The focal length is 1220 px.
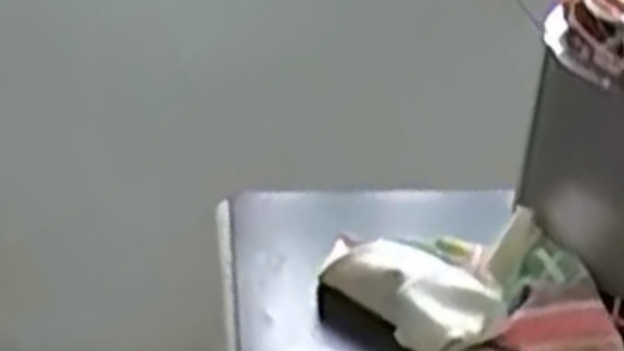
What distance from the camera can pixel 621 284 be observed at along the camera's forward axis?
616 mm

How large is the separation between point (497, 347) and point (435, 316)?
0.128 feet

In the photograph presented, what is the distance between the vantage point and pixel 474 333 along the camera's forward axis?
22.52 inches

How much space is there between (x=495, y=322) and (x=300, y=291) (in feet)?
0.367

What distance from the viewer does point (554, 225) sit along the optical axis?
619 mm

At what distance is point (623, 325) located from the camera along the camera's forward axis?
60.5 cm

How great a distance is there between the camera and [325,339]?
0.612 m

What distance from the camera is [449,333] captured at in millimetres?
564

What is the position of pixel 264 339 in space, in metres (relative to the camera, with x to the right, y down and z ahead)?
(-0.024, 0.082, 0.609)

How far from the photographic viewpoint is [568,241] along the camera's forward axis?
0.617 m

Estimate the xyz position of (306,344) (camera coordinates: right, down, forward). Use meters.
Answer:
(-0.003, 0.083, 0.598)

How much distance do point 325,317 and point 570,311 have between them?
0.127 m

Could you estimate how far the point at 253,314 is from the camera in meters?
0.624

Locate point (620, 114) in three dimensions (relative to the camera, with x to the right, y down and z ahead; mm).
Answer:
(142, -28, 579)

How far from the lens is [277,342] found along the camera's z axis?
23.76 inches

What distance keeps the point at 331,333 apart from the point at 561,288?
4.63 inches
